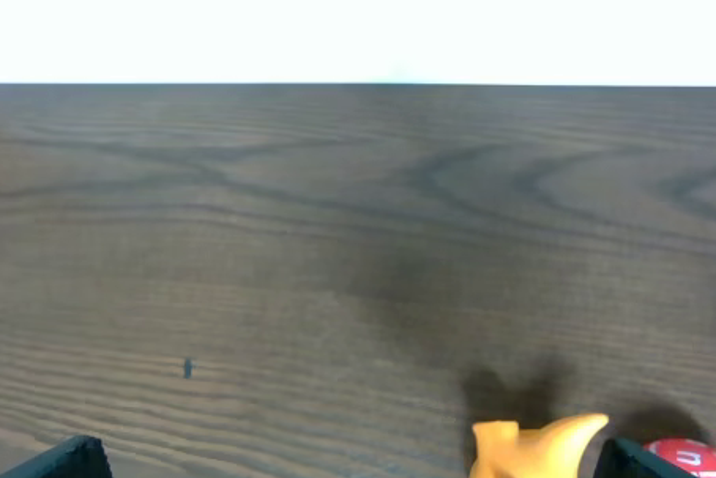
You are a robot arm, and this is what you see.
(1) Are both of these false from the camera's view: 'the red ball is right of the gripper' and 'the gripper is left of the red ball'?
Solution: no
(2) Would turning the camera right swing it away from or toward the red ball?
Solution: toward
